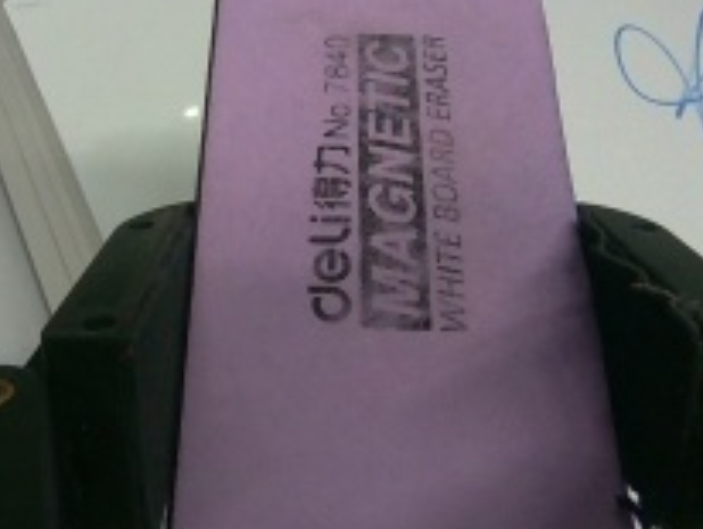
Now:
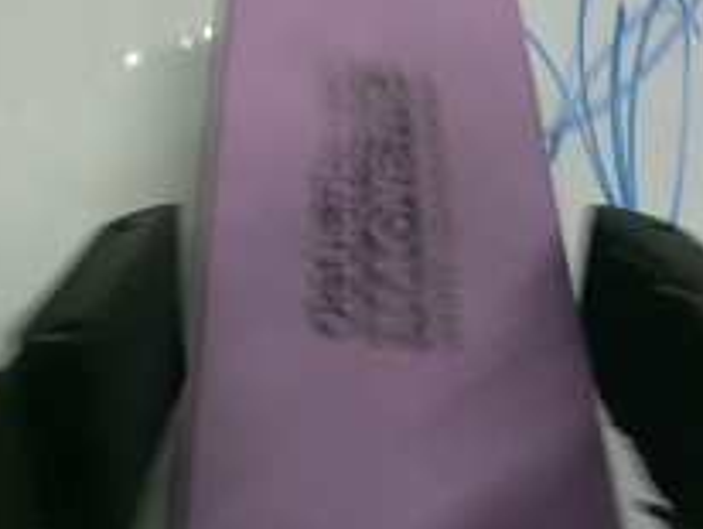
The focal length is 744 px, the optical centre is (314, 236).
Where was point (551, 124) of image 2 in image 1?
[677, 100]
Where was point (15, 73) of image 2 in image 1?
hidden
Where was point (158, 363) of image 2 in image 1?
on the gripper
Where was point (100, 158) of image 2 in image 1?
hidden
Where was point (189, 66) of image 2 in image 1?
hidden
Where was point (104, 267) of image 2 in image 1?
on the gripper
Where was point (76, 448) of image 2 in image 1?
on the gripper
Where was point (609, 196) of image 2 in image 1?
out of view
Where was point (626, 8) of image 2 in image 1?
out of view
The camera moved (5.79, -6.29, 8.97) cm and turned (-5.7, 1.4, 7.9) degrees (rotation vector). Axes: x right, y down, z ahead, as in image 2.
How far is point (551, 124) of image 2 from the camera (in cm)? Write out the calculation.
Same point in image 1: (677, 100)
Lens distortion: small
Without the rotation = (677, 100) rotated by (5.7, -1.4, -7.9) degrees = (637, -25)
Shift in y = -25 − 124 = -149 px
Pixels from centre = -25 − 236 = -261 px
Depth = (focal length × move down − pixels from centre × move ahead) / shift = (744 × (-6.29) − (-261) × 8.97) / (-149) = (-4679.76 − (-2341.17)) / (-149) = -2338.59 / (-149) = 15.7 cm
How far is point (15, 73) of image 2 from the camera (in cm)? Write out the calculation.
Same point in image 1: hidden, so can't triangulate
Depth ≈ 15.1 cm
